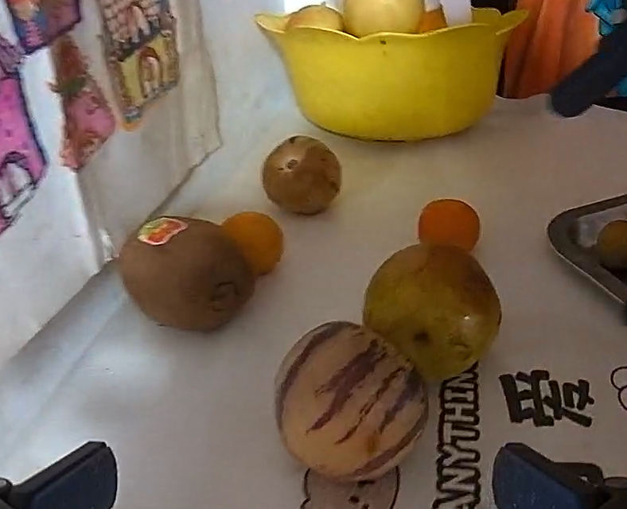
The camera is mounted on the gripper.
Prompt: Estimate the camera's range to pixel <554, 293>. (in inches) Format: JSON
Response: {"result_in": 10.6}

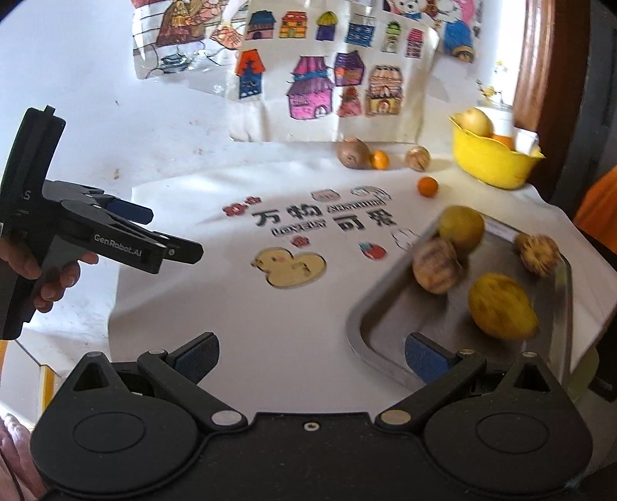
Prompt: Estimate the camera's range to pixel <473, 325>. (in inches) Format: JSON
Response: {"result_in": 9.1}

